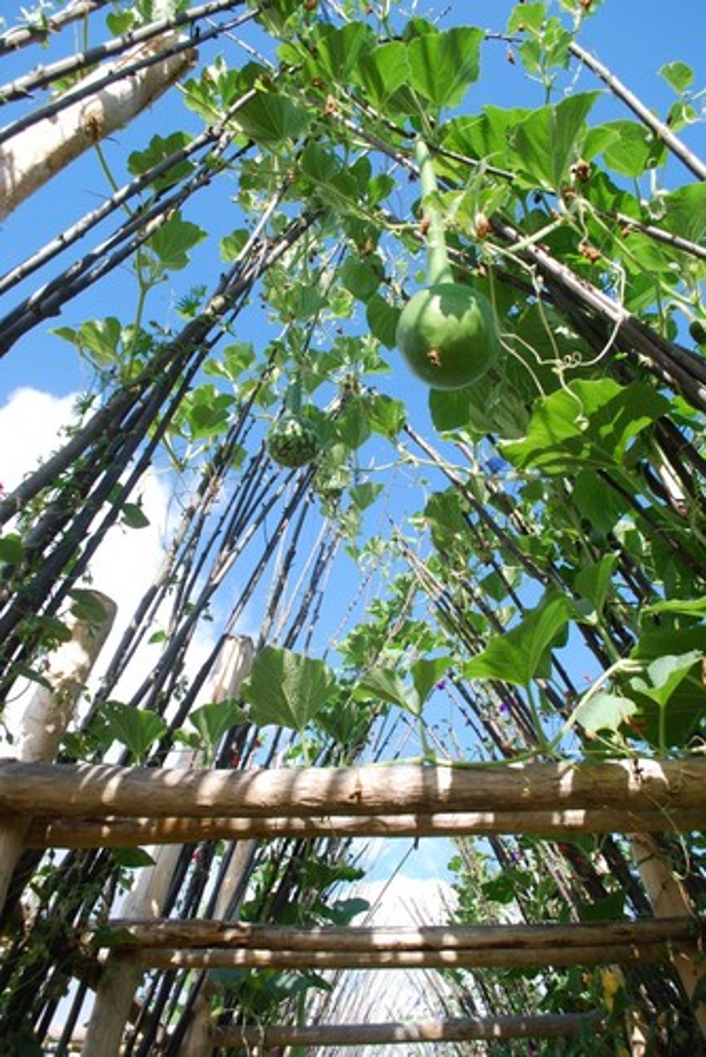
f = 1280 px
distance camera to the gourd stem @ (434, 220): 165 centimetres
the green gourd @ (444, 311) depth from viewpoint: 156 centimetres
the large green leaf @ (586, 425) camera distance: 181 centimetres
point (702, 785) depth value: 179 centimetres
